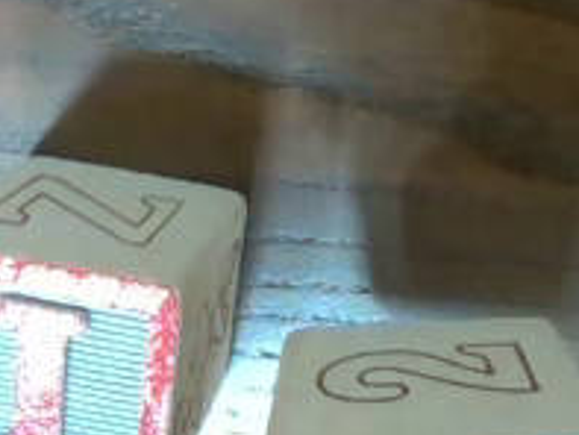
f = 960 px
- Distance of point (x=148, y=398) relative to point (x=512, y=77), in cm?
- 5.7 cm
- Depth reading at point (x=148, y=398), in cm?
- 10.5 cm
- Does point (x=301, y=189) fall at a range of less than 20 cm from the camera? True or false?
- true
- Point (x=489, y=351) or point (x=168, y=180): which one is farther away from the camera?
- point (x=168, y=180)
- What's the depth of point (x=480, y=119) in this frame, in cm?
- 11.8 cm
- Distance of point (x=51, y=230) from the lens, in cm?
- 10.8 cm
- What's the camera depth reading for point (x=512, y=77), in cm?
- 11.6 cm
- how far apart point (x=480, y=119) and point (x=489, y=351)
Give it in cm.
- 3.6 cm
